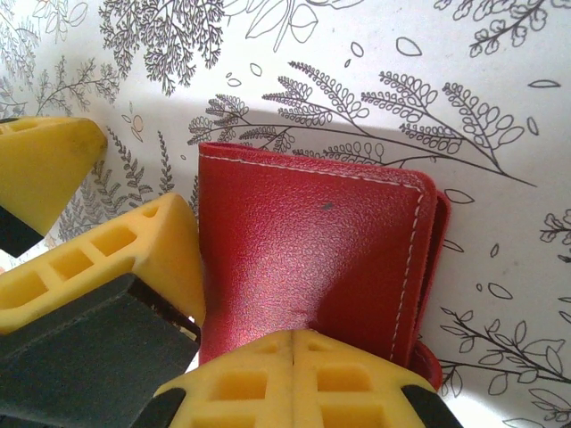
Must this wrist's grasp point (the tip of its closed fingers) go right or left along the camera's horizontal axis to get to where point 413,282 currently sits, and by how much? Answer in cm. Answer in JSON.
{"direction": "right", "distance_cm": 2.7}

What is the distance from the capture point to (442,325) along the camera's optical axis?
89 millimetres

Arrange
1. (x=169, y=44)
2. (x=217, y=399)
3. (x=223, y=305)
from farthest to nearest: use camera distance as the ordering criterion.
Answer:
1. (x=169, y=44)
2. (x=223, y=305)
3. (x=217, y=399)

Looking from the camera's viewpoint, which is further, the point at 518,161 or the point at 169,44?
the point at 169,44

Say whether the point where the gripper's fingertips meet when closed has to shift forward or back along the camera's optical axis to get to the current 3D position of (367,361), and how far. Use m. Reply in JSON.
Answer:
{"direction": "back", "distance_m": 0.022}

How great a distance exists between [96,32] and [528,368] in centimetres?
20.5

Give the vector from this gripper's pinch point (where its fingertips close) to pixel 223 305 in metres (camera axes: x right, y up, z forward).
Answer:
(-0.021, 0.007, 0.014)

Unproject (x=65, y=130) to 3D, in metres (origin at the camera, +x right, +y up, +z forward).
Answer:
(-0.102, 0.038, 0.158)

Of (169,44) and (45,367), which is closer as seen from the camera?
(45,367)

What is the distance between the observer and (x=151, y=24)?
136 millimetres

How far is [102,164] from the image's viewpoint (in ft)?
0.593

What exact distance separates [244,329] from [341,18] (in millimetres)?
91

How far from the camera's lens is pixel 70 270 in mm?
88

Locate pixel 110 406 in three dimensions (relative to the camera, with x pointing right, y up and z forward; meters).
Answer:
(-0.045, -0.049, 0.088)

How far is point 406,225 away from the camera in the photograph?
0.250 feet

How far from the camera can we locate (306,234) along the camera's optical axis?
0.088 metres

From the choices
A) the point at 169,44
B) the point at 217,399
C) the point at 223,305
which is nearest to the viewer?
the point at 217,399

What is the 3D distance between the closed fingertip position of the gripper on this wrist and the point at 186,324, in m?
0.030

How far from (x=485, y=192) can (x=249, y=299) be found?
6.7 centimetres

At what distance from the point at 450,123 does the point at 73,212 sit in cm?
21.8

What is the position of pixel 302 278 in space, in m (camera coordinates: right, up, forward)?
(0.004, -0.017, 0.091)

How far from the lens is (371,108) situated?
89 millimetres

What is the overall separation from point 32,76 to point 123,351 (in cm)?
21.2

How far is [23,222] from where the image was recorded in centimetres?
16.1

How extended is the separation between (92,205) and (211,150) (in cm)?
13.4

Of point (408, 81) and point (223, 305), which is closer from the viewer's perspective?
point (408, 81)

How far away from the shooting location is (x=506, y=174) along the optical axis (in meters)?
0.074
